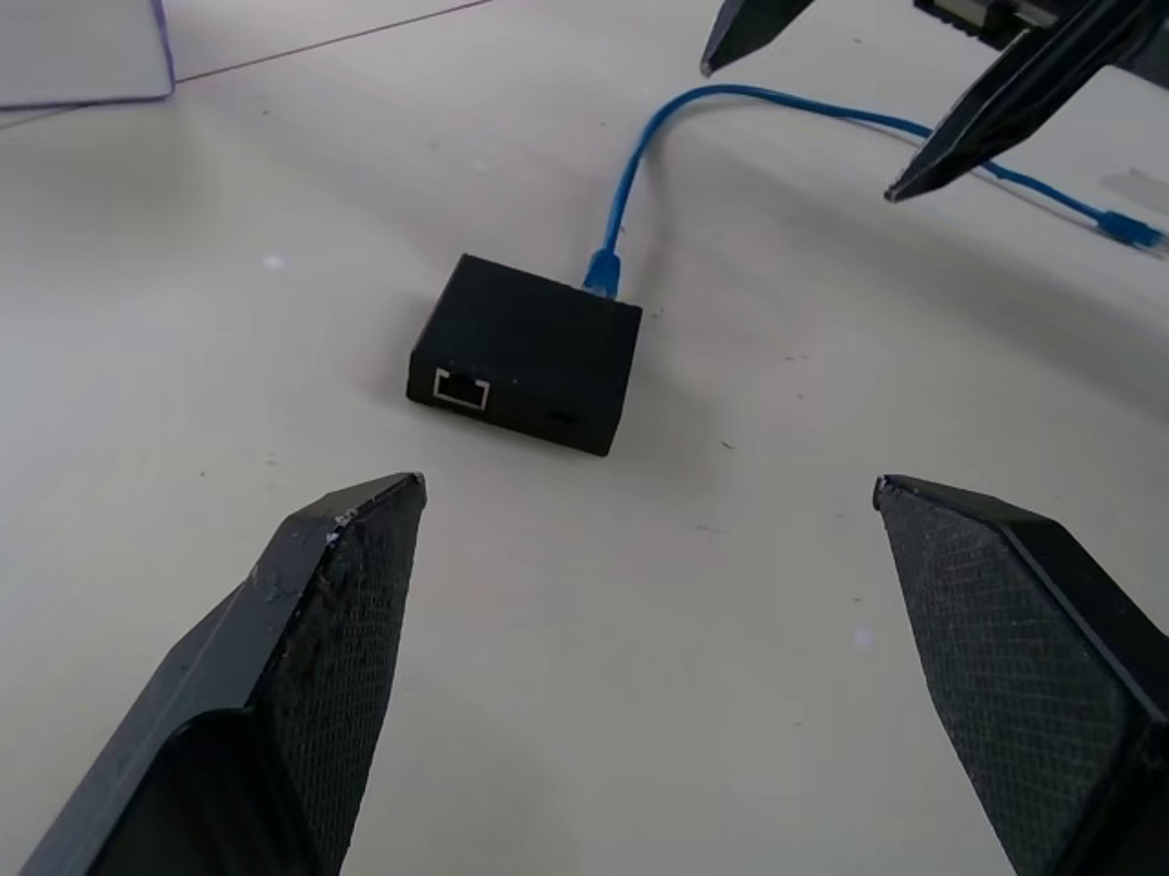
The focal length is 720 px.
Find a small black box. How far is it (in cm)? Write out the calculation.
Pixel: (521, 351)
Edge pixels: (428, 324), (628, 383)
Size in the image = √((628 − 428)² + (383 − 324)²) = 209 px
Actual size ≈ 5.4 cm
Depth = focal length × actual size / size in the image = 720 × 5.4 / 209 = 18.6 cm
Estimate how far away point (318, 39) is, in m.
0.310
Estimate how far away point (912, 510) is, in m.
0.095
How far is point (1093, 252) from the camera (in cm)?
35.4
